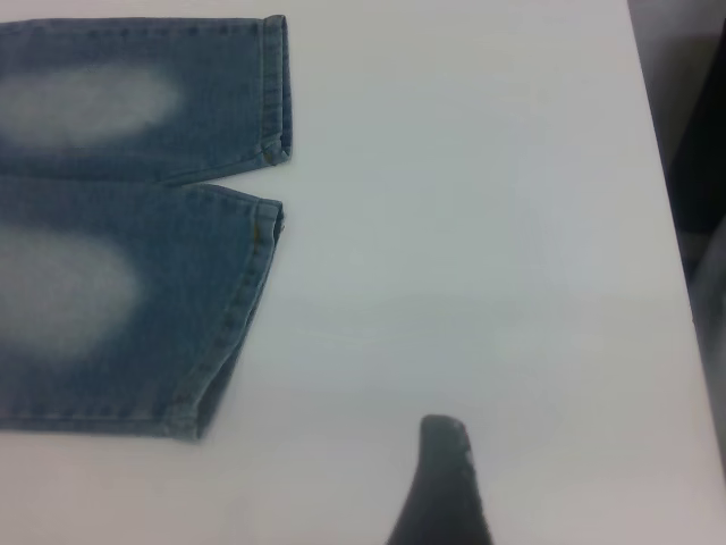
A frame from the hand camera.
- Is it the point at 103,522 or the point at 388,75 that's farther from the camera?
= point at 388,75
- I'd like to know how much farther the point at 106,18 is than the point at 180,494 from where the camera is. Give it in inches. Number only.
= 7.2
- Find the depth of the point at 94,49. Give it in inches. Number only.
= 21.8
